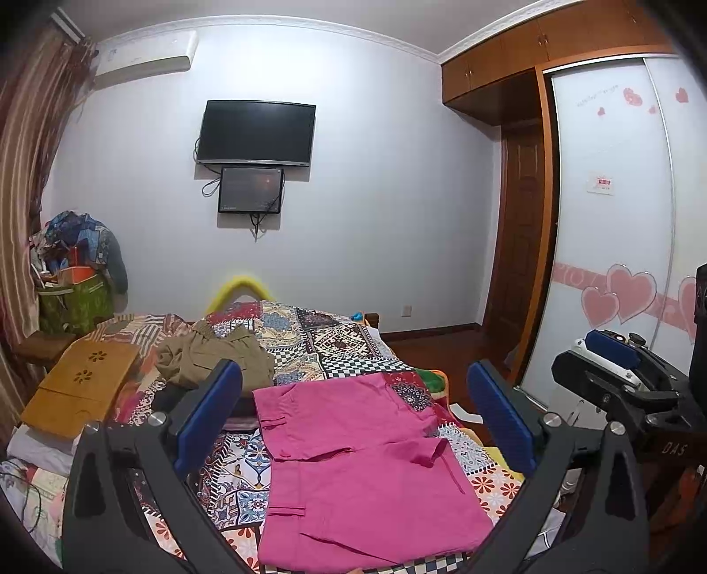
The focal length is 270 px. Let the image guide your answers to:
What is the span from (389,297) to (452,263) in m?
0.65

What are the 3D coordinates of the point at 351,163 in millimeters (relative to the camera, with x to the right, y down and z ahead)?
(-25, -839, 1743)

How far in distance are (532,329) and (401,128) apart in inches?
65.18

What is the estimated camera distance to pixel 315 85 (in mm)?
1500

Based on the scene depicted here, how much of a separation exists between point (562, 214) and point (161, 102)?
2.54 meters

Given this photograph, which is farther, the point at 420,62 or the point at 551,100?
the point at 420,62

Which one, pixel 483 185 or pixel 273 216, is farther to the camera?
pixel 483 185

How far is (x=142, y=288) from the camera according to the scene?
1.43 meters

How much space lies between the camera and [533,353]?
49.78 inches

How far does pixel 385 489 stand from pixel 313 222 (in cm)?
166.0

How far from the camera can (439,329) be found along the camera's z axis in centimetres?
238.0

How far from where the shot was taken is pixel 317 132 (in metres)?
1.61

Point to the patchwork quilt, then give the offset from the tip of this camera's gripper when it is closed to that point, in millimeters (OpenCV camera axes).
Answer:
(327,345), offset (-85, 153, 698)

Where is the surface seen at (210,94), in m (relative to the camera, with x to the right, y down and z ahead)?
(-0.961, -1.263, 1.274)

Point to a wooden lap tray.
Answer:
(80,389)

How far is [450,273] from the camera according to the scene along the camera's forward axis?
2.28m

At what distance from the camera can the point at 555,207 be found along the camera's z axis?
43.29 inches

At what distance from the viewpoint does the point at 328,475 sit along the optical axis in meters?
0.32

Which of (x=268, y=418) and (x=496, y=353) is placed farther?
(x=496, y=353)
